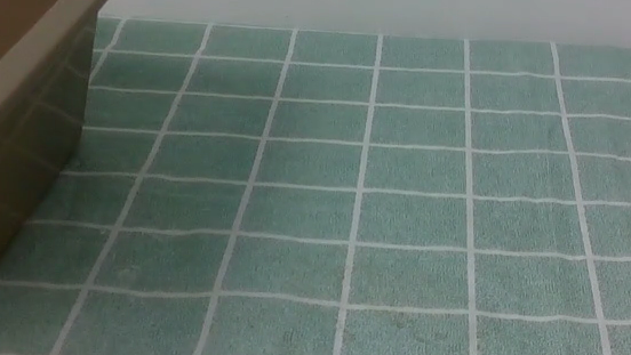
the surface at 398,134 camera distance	474 millimeters.
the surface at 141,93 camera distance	504 millimeters.
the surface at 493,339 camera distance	358 millimeters.
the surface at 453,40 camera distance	556 millimeters.
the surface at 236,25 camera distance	592 millimeters.
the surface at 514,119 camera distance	487 millimeters.
